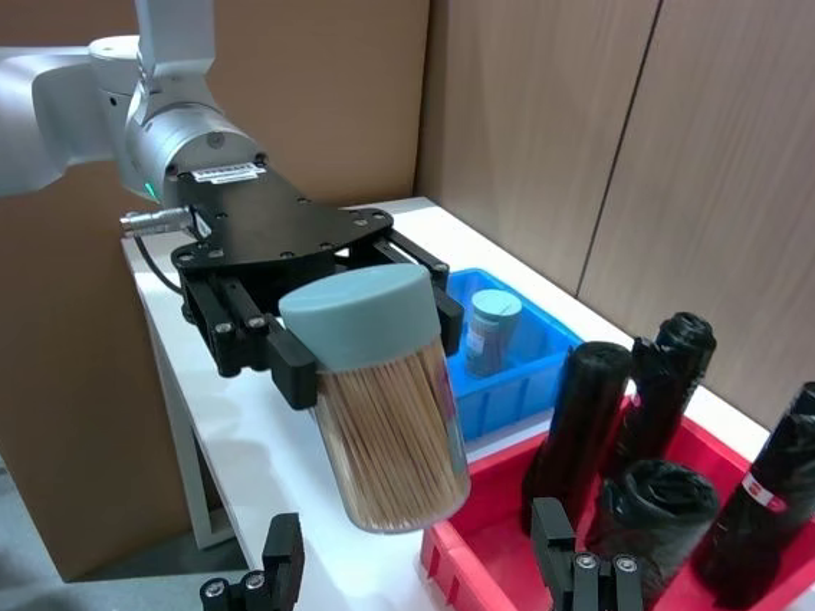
Depth estimate for the blue box at pixel (495, 401), please. In millimetres, please. Answer in a sentence.
Answer:
Looking through the camera, the blue box at pixel (495, 401) is about 501 mm away.
Ignore everything else; how wide is the pale round lid at pixel (364, 317) in millimetres? Answer in a sentence.
Answer:
The pale round lid at pixel (364, 317) is roughly 44 mm across.
How far into the scene is the pale round lid at pixel (364, 317), counting from the camera in millimetres? Answer in a sentence.
Answer:
The pale round lid at pixel (364, 317) lies at roughly 161 mm from the camera.
